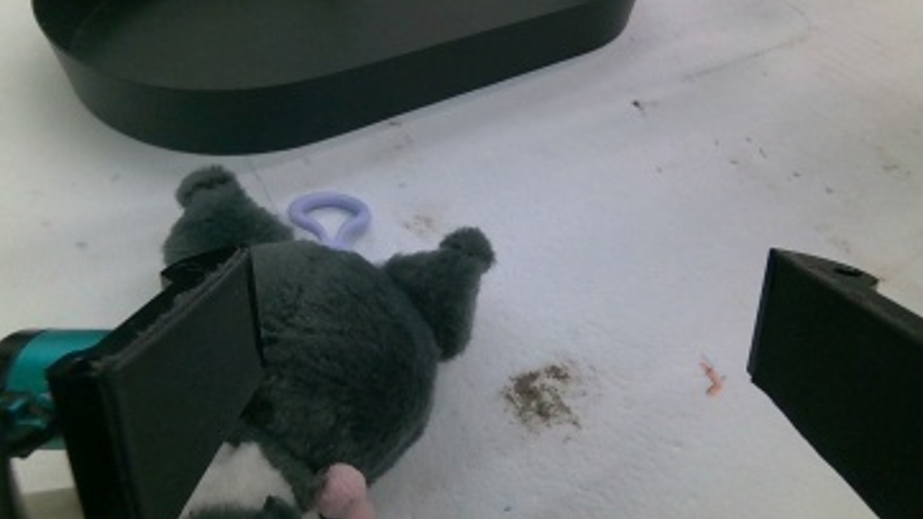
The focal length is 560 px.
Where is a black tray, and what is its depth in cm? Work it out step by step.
Location: (244, 44)
Endpoints: (54, 44), (602, 44)
Apparent size = 602 - 54 = 548 px
Physical size ≈ 25.0 cm
Distance = focal length × physical size / apparent size = 560 × 25.0 / 548 = 25.5 cm
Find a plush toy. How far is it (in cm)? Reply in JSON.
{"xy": [364, 323], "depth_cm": 11.8}
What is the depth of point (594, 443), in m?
0.158
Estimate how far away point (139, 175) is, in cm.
20.4
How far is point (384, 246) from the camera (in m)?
0.194
